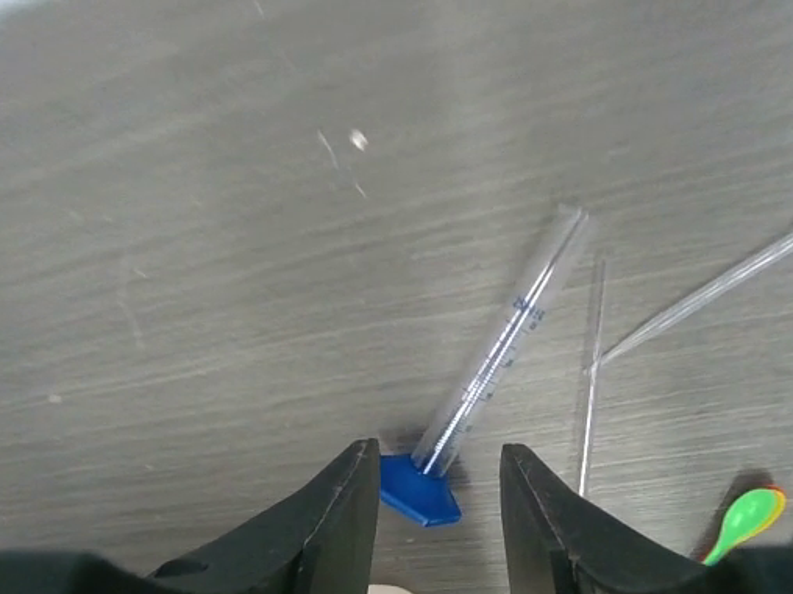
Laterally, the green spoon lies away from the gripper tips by 157mm to the right.
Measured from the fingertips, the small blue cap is 169mm away.
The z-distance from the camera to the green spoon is 306mm.
